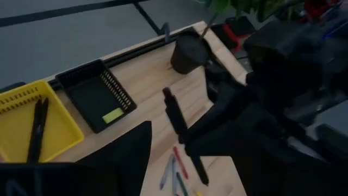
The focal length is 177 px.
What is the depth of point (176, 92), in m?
0.553
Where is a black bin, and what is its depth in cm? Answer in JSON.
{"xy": [90, 87], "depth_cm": 44.0}
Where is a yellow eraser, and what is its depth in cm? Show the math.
Pixel: (113, 115)
Edge pixels: (104, 120), (122, 110)
Apparent size = √((122 − 104)² + (120 − 110)²) = 21 px
Real size ≈ 4.9 cm
Distance from the camera = focal length × real size / apparent size = 177 × 4.9 / 21 = 41.3 cm
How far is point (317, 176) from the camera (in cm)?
4.6
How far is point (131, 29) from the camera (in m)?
1.666
